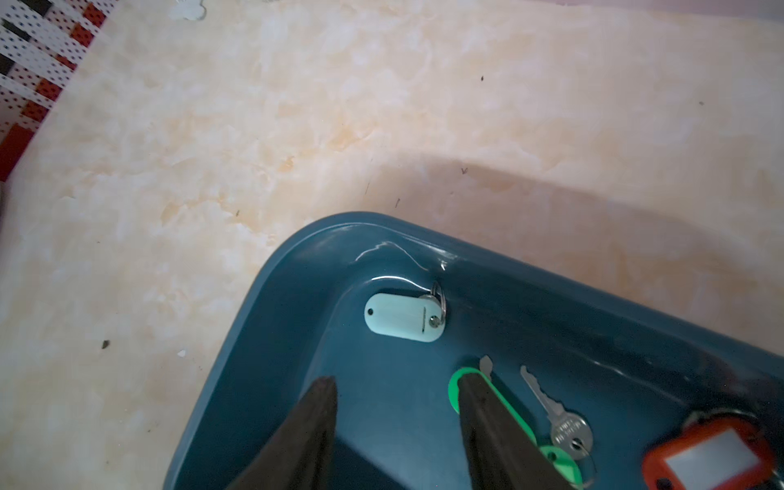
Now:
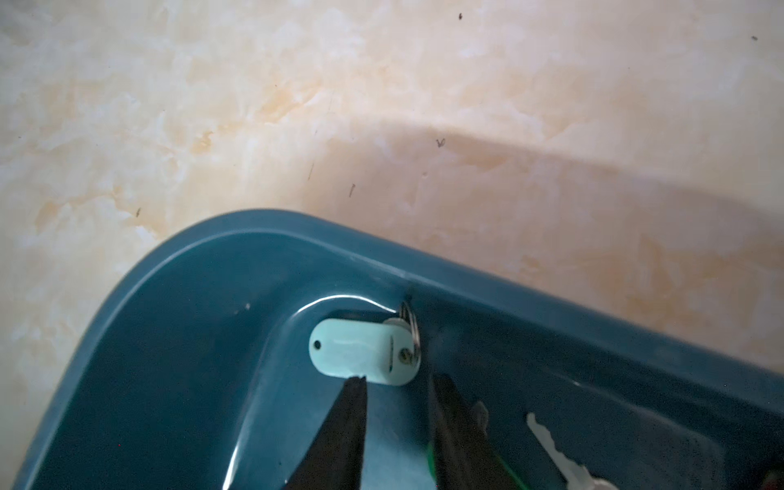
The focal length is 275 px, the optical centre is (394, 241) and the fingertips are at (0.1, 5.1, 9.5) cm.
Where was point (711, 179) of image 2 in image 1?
[665, 205]
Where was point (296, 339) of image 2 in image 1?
[354, 307]
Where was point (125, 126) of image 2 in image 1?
[228, 149]
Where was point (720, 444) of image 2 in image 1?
[658, 391]
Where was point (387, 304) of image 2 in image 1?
[422, 284]
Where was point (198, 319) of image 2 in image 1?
[304, 282]
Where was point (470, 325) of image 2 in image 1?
[485, 300]
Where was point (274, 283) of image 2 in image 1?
[348, 264]
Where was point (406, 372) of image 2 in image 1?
[434, 333]
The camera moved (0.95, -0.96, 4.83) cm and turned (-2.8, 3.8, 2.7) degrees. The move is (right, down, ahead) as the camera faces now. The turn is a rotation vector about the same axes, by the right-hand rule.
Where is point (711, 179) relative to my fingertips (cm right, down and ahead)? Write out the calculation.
In image 1: (665, 205)
Lens distortion: small
With the camera's turn undone = (665, 205) rotated by (2.8, -3.8, -2.7) degrees = (631, 182)
Parallax in x = 631 - 711 = -80 px
Pixels from centre = 631 - 394 = 237 px
Depth = (focal length * move right - pixels from centre * move ahead) / parallax = (275 * 0.95 - 237 * 4.83) / (-80) = (261.25 - 1144.71) / (-80) = -883.46 / (-80) = 11.0 cm
Right of the camera: about 12.7 cm
Down from the camera: about -2.3 cm
Offset = (right, down, depth) - fingertips = (12.7, -2.3, 11.0) - (0.1, 5.1, 9.5) = (12.6, -7.4, 1.5) cm
Would closing now pinch that exact spot? no
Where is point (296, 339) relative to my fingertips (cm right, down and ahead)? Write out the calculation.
In image 1: (354, 307)
Lens distortion: small
With the camera's turn undone = (354, 307) rotated by (2.8, -3.8, -2.7) degrees = (339, 296)
Parallax in x = 339 - 296 = 43 px
Pixels from centre = 339 - 394 = -55 px
Depth = (focal length * move right - pixels from centre * move ahead) / parallax = (275 * 0.95 - (-55) * 4.83) / 43 = (261.25 - (-265.65)) / 43 = 526.9 / 43 = 12.3 cm
Right of the camera: about -4.4 cm
Down from the camera: about 4.1 cm
Offset = (right, down, depth) - fingertips = (-4.4, 4.1, 12.3) - (0.1, 5.1, 9.5) = (-4.5, -1.0, 2.8) cm
Would closing now pinch that exact spot? no
